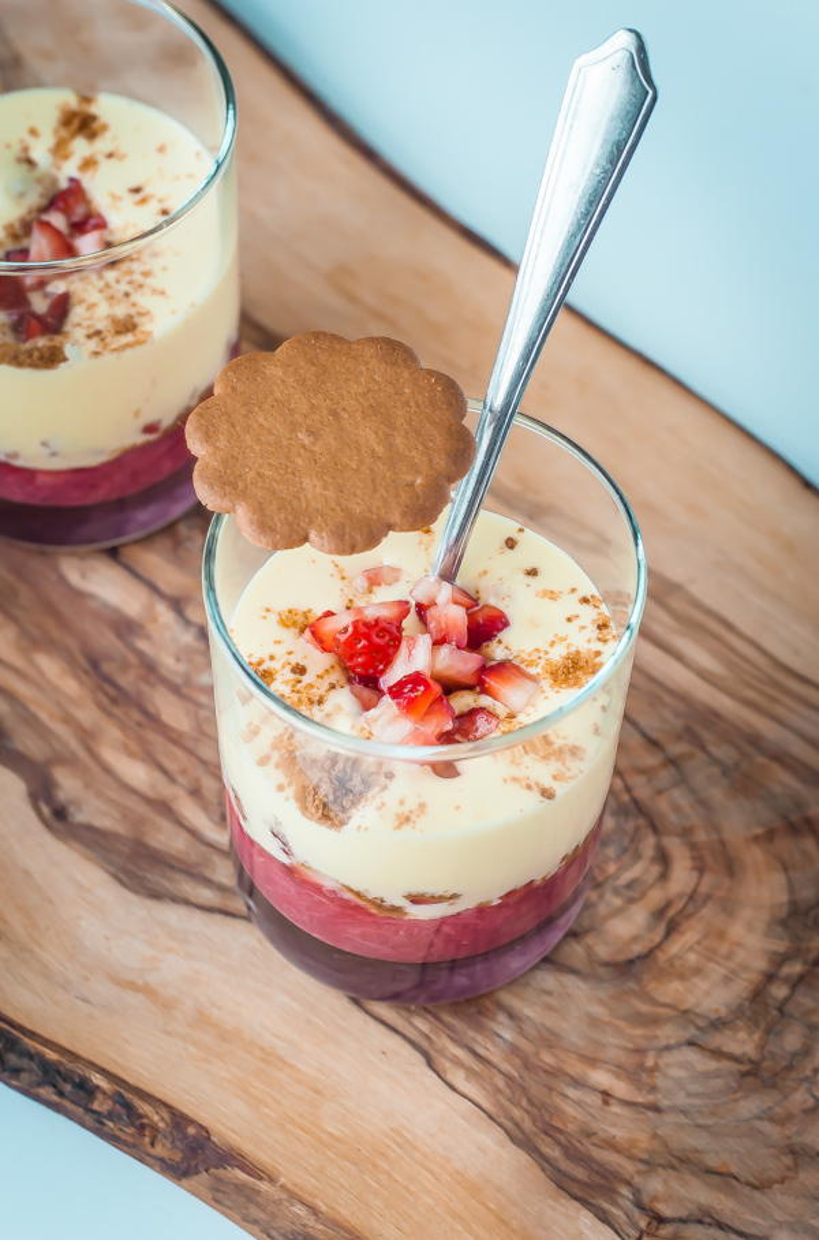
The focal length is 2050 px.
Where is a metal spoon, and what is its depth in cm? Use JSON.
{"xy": [556, 247], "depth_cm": 35.5}
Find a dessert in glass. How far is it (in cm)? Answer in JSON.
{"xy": [426, 728], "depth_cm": 37.1}
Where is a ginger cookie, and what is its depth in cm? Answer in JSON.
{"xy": [331, 441], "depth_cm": 36.8}
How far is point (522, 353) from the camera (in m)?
0.364
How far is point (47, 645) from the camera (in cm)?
47.4
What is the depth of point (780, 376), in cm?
49.2
